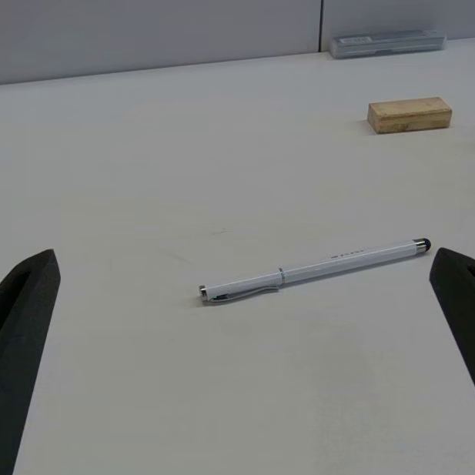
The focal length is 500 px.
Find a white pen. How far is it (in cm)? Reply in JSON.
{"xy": [360, 259], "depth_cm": 28.9}
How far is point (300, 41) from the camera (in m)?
0.578
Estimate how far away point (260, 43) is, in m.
0.578
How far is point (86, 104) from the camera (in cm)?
52.6
